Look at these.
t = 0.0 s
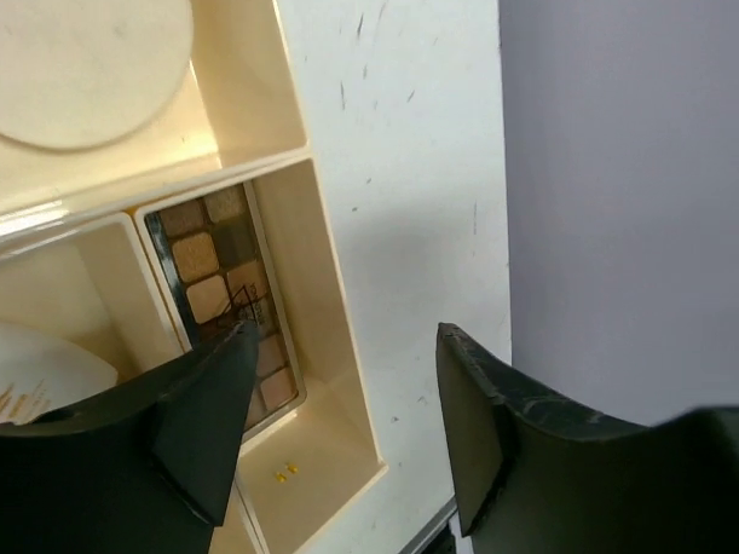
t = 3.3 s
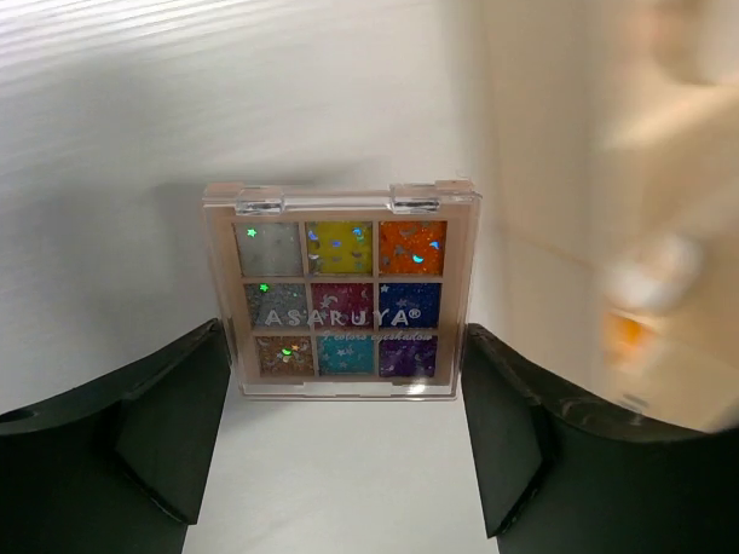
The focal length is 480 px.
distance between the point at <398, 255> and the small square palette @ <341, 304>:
0.021 m.
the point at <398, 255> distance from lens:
0.126 m.
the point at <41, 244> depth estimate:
0.151 m.
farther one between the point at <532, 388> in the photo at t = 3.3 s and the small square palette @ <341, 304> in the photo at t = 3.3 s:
The small square palette @ <341, 304> in the photo at t = 3.3 s.
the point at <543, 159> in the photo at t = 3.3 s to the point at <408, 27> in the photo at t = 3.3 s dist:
0.102 m.
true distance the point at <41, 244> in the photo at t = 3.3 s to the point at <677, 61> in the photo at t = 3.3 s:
0.298 m.
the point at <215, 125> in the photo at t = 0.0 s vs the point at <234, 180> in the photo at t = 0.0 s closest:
The point at <234, 180> in the photo at t = 0.0 s.
